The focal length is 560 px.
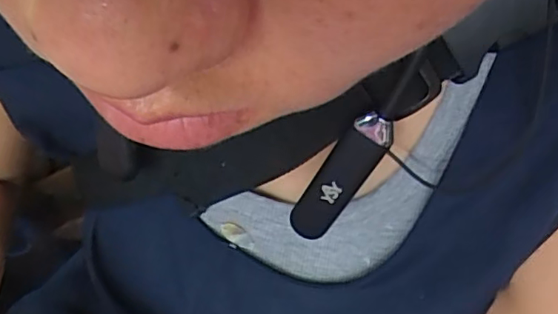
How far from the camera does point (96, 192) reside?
11.86 inches

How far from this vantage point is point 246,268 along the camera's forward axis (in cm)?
28.3

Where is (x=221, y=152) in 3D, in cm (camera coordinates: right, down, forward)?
(-2.6, -0.2, 25.5)

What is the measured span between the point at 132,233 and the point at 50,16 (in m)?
0.243

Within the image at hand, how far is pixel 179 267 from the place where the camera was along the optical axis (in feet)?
0.973

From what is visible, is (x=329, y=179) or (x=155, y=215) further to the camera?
(x=155, y=215)

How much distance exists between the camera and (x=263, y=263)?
0.924 feet

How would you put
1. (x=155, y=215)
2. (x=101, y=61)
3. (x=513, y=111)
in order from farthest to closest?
(x=155, y=215) > (x=513, y=111) > (x=101, y=61)

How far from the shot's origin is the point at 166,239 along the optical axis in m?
0.293

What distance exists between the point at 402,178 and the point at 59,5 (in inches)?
7.45

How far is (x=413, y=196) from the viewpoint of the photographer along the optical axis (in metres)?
0.245

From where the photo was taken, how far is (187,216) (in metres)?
0.279

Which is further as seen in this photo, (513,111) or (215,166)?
(215,166)

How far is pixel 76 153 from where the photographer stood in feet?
0.958

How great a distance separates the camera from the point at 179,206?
0.278 metres

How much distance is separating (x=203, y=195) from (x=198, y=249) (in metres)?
0.034

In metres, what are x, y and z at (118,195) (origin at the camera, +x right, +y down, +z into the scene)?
(-0.084, 0.020, 0.295)

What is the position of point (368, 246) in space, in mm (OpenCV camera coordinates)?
(42, 43, 265)

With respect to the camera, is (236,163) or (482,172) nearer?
(482,172)

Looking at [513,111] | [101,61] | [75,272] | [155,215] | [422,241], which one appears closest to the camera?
[101,61]

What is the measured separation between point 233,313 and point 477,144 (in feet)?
0.494

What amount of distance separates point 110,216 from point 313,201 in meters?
0.129

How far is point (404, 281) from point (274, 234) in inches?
2.58
